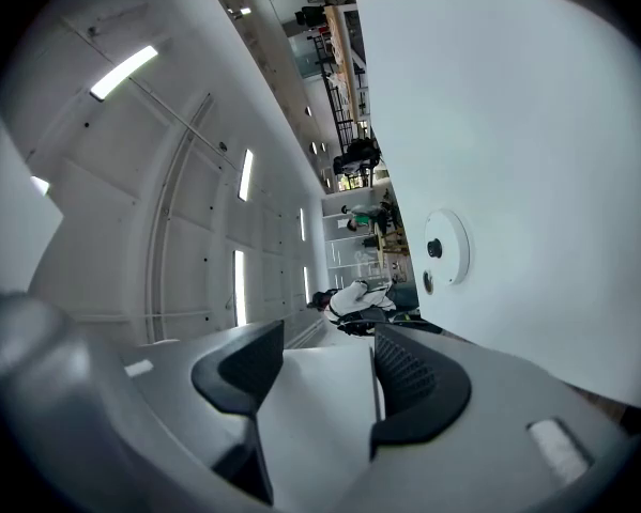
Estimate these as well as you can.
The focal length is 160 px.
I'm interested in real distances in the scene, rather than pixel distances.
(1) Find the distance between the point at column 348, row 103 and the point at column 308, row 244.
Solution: 4.64 m
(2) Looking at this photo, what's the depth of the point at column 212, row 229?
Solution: 2.63 m
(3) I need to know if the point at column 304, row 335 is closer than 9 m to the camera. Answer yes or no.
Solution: yes
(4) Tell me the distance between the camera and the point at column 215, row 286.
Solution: 2.59 m
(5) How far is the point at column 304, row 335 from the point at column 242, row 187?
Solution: 3.63 m
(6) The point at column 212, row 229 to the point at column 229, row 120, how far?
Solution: 2.53 m
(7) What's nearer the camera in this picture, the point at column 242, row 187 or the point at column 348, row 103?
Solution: the point at column 348, row 103
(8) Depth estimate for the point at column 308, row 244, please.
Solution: 5.65 m
